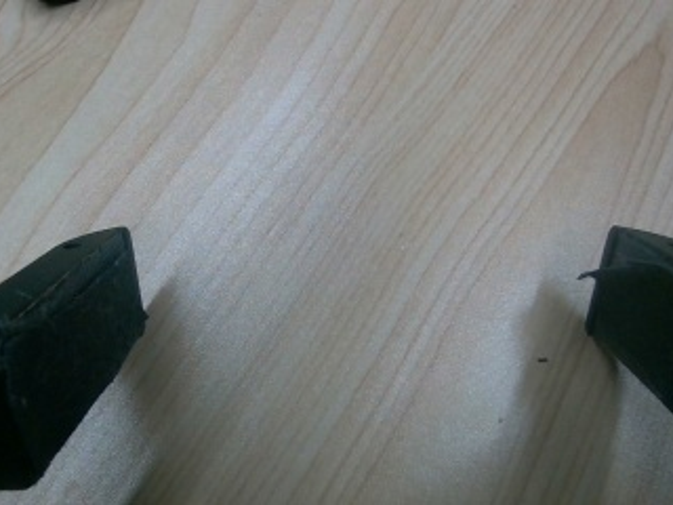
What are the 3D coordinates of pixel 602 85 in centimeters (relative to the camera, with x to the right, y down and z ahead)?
(7.0, -4.4, 12.0)

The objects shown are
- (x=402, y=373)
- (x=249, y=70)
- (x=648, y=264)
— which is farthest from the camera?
(x=249, y=70)

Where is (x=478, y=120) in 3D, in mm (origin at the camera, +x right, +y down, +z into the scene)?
(36, -33, 115)

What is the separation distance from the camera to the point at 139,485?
0.274 feet

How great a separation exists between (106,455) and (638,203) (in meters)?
0.127

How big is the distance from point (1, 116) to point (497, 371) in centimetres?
13.4

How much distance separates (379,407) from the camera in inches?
3.52

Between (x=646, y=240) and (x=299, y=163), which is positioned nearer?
(x=646, y=240)

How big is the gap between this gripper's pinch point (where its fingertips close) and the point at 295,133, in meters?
0.037

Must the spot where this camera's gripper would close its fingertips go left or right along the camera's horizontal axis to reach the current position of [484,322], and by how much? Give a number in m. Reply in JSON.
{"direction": "right", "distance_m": 0.022}

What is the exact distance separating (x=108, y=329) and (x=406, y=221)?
6.5 centimetres

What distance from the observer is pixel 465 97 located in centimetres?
11.8

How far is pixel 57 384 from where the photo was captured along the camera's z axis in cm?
6.1

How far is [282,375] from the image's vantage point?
0.300ft

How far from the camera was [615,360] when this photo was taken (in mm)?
93

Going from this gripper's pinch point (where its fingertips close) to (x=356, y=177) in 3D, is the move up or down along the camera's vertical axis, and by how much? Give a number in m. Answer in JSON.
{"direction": "up", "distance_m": 0.020}

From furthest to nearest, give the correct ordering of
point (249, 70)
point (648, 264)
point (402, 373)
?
point (249, 70), point (402, 373), point (648, 264)

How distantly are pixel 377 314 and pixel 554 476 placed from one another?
45 mm

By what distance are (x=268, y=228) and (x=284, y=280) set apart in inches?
0.52

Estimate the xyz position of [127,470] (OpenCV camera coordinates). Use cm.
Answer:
(-3.9, 4.1, 8.4)

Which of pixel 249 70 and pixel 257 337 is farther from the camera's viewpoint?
pixel 249 70

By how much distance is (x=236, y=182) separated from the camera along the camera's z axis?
0.355ft

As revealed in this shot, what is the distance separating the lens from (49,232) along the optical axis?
0.337 ft

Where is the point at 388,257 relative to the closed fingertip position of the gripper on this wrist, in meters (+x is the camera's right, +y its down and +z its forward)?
(0.002, -0.001, -0.010)

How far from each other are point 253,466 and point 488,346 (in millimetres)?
52

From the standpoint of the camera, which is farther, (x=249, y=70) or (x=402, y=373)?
(x=249, y=70)

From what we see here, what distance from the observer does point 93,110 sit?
0.116m
